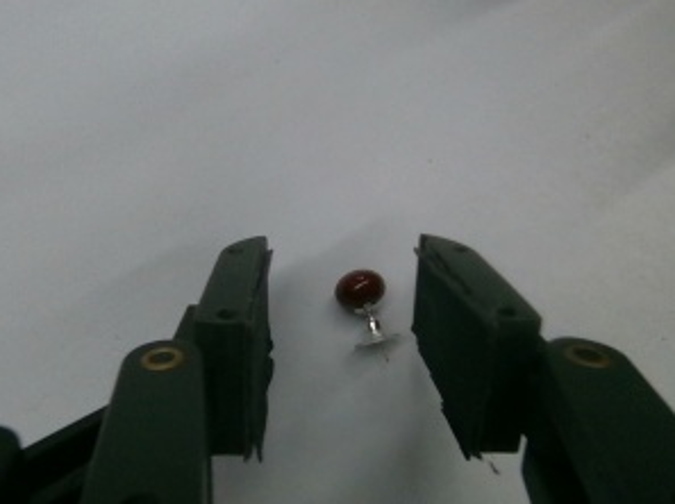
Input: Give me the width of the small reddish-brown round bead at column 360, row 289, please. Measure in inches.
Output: Approximately 0.4 inches.
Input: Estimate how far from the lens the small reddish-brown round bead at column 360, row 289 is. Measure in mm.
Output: 111 millimeters, roughly.
